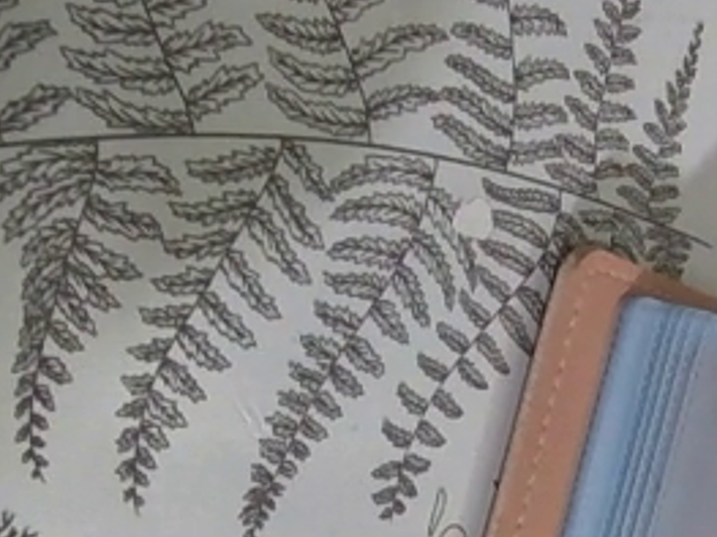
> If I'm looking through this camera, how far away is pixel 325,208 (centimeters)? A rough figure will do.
It's roughly 13 centimeters from the lens.
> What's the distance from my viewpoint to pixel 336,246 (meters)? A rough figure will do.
Close to 0.13 meters.
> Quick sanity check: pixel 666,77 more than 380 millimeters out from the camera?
no
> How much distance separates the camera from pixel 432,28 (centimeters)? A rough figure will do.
Estimated at 14 centimeters.
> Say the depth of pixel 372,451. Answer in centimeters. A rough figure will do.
The depth is 14 centimeters.
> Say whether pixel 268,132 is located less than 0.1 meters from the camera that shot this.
no
